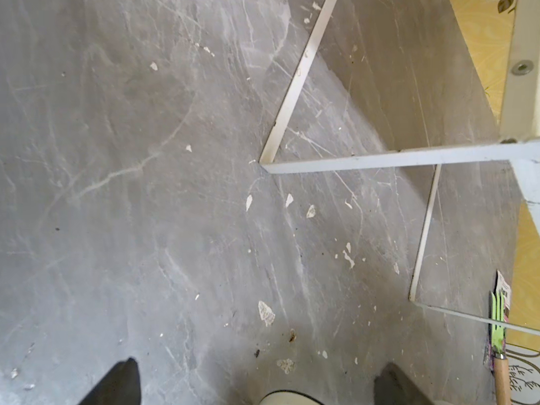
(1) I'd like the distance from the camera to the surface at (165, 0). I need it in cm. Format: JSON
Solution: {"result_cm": 19.9}
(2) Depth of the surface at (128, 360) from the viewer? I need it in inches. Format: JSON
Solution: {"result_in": 3.7}
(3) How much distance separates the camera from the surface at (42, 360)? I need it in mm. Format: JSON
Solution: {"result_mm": 158}
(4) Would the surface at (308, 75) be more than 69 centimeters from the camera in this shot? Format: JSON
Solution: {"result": false}
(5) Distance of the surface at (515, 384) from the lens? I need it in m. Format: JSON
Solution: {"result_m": 0.738}
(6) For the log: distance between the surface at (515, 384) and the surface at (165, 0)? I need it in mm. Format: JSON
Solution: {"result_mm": 911}
